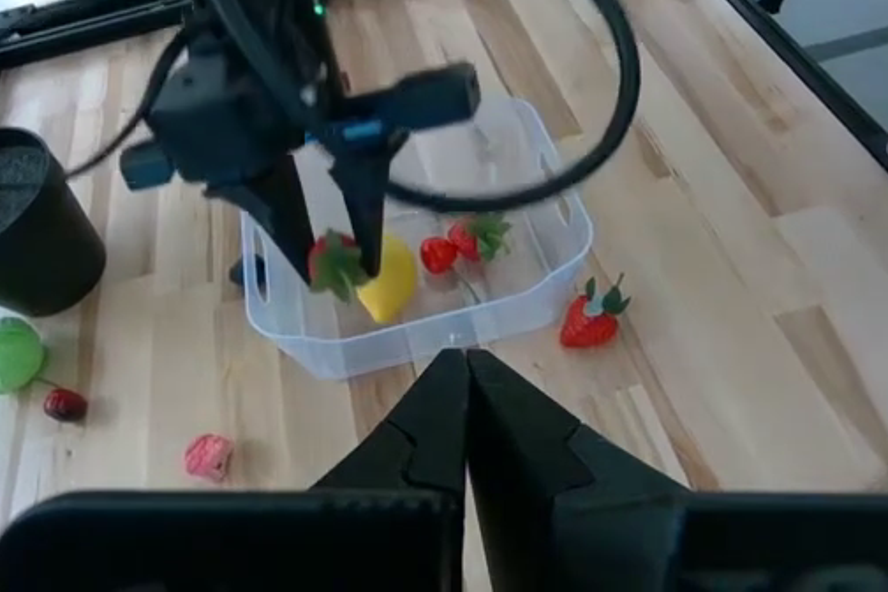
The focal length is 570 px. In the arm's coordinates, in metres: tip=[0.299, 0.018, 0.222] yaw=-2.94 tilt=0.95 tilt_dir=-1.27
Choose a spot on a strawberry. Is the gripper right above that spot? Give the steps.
Strawberry: pixel (596, 310)
Where the gripper would land: (507, 559)
Offset right in the image ≈ 0.067 m
Offset up in the image ≈ 0.137 m
Image right, in the arm's axes = (cos(yaw), sin(yaw)) = (cos(-2.94), sin(-2.94)) = (-0.980, -0.200)
Image up, in the arm's axes = (-sin(yaw), cos(yaw)) = (0.200, -0.980)
Move = offset right * image right + offset up * image up = 0.067 * (-0.980, -0.200) + 0.137 * (0.200, -0.980) = (-0.038, -0.148) m
Goal = tip + move = (0.299, 0.018) + (-0.038, -0.148) = (0.261, -0.130) m
Length of the move = sqrt((-0.038)^2 + (-0.148)^2) = 0.153 m
Lined up (within 0.02 m)? 0.153 >= 0.02, so no
